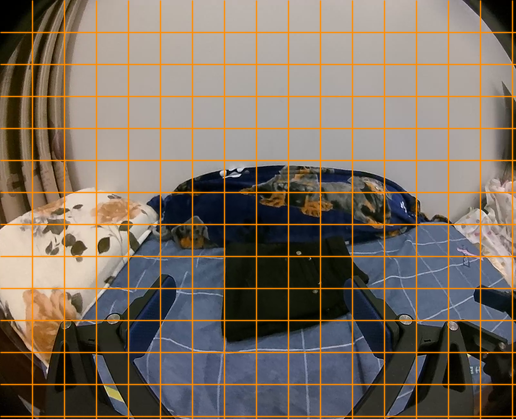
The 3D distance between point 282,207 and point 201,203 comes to 0.217 metres.
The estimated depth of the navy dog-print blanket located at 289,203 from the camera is 0.479 metres.
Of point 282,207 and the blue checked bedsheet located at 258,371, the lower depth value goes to the blue checked bedsheet located at 258,371.
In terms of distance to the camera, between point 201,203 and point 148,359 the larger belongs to point 201,203.
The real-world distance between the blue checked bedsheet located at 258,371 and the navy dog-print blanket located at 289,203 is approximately 0.369 metres.
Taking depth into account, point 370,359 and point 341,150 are 0.563 metres apart.
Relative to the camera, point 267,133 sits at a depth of 0.554 metres.
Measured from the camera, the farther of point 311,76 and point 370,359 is point 311,76.
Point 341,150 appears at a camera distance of 0.564 metres.
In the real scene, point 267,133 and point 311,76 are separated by 0.235 metres, point to point.
